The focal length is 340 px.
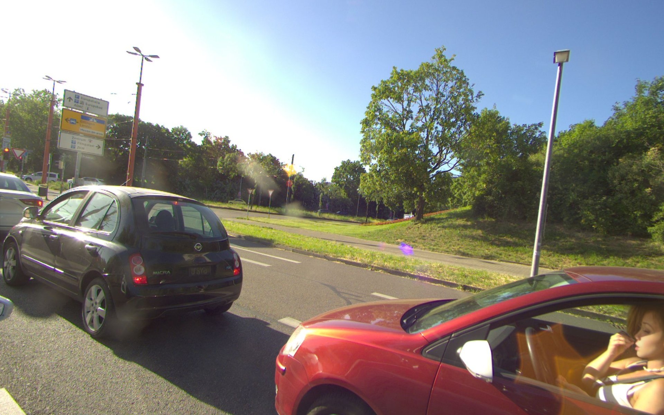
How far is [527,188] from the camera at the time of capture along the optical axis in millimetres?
19753

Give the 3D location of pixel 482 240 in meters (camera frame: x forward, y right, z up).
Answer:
(18.32, 8.00, -1.21)

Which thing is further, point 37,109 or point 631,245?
point 37,109

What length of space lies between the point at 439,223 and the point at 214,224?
20450mm

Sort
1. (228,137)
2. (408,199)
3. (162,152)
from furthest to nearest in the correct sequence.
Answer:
(228,137) → (162,152) → (408,199)

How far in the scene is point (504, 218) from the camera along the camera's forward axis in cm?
1980

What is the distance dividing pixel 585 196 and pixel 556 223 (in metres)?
1.85

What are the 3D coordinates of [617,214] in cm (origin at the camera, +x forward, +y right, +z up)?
(1680, 1398, 12)

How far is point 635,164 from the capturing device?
56.3ft

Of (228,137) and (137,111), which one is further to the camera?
(228,137)

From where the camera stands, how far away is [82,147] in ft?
66.2

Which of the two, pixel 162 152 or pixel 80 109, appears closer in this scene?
pixel 80 109

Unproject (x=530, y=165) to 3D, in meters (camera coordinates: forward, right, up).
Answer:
(22.91, 13.23, 3.34)

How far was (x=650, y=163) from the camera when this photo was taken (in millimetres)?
16452

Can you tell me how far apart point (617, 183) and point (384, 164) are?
1233 centimetres

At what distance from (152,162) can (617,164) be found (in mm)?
69235

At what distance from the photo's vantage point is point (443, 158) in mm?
25161

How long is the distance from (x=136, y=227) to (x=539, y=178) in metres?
21.7

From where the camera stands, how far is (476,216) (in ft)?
73.5

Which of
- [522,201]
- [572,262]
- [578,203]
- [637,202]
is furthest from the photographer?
[522,201]

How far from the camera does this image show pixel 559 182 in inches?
751

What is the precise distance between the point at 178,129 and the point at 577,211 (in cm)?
7549

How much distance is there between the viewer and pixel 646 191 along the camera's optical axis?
52.8 ft
